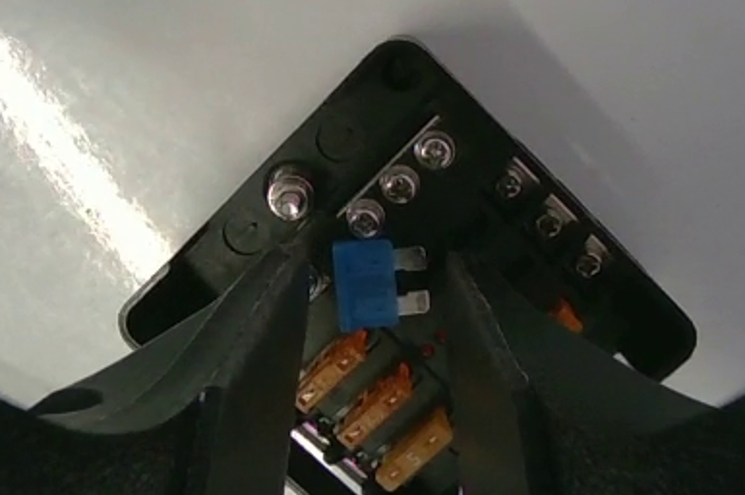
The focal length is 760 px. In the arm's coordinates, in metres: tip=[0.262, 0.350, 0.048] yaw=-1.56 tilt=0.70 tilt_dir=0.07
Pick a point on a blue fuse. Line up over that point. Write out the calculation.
Blue fuse: at (364, 263)
Going straight down, the gripper lands at: (359, 263)
Gap right in the image ≈ 0.001 m
Gap up in the image ≈ 0.000 m
Image right, in the arm's axes = (cos(yaw), sin(yaw)) = (cos(-1.56), sin(-1.56)) = (0.011, -1.000)
Image up, in the arm's axes = (-sin(yaw), cos(yaw)) = (1.000, 0.011)
Move = gap right × image right + gap up × image up = 0.001 × (0.011, -1.000) + 0.000 × (1.000, 0.011) = (0.000, -0.001) m
Target = tip + move = (0.262, 0.350) + (0.000, -0.001) = (0.262, 0.349) m
Length of the move = √(0.000² + (-0.001)²) = 0.001 m
Lined up already (within 0.02 m)? 0.001 < 0.02, so yes
